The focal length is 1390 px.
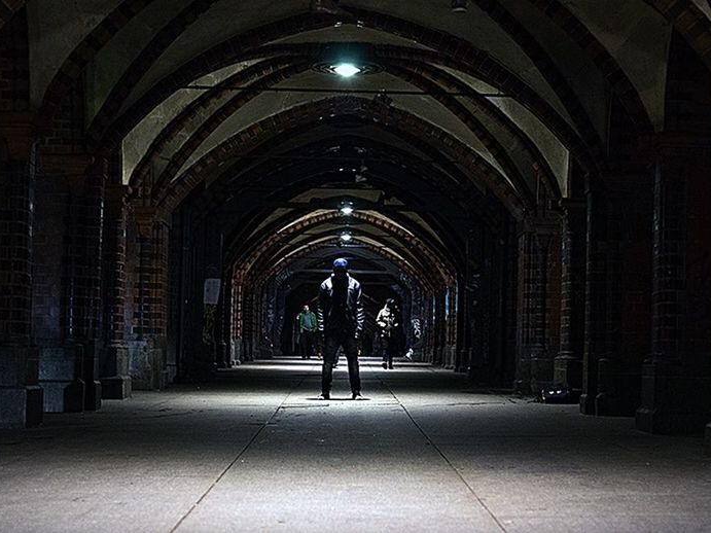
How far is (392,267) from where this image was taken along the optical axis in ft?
202

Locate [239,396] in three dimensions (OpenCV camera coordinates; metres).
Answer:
(-1.71, 1.92, 20.46)

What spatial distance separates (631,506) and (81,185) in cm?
1088

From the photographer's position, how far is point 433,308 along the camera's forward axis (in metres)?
53.5

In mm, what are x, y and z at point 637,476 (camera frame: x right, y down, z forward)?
(1938, 1446, 9523)

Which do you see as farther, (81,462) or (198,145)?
(198,145)

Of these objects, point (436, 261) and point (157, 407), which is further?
point (436, 261)

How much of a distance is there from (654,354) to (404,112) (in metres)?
11.5

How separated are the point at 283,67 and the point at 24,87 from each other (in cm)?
823

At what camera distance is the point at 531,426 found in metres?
14.6

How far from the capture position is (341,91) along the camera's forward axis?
80.7 ft

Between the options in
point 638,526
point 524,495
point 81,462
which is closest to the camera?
point 638,526

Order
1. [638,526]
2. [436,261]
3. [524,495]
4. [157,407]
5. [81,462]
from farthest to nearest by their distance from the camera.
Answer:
[436,261] > [157,407] > [81,462] > [524,495] > [638,526]

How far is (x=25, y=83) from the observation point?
14295mm

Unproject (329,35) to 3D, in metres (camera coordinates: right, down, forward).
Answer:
(-0.39, -3.50, 20.99)

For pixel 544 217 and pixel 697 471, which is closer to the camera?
pixel 697 471

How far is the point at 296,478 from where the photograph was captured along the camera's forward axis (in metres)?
9.01

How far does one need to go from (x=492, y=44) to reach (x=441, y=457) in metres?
9.53

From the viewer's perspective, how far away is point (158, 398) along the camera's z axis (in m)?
20.1

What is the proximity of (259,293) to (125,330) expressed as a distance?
105 feet

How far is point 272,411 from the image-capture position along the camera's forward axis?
54.6 feet

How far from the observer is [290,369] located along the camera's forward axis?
3629 cm

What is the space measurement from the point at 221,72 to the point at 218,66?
274 centimetres
